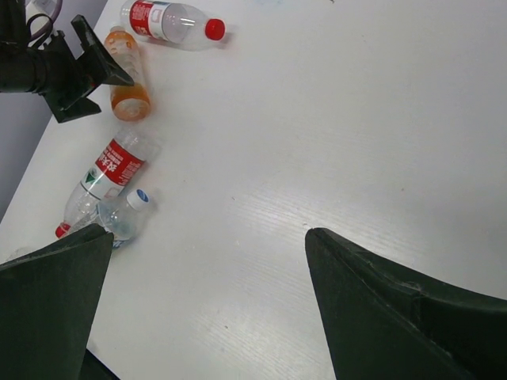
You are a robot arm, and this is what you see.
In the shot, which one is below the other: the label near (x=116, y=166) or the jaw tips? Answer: the jaw tips
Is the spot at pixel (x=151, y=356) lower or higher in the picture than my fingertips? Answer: lower
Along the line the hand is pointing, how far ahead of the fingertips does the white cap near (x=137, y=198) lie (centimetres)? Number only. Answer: 23.2
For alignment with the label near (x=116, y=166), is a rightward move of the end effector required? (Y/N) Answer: N
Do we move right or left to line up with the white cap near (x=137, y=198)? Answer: left
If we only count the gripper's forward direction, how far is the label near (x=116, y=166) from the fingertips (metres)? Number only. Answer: 0.288
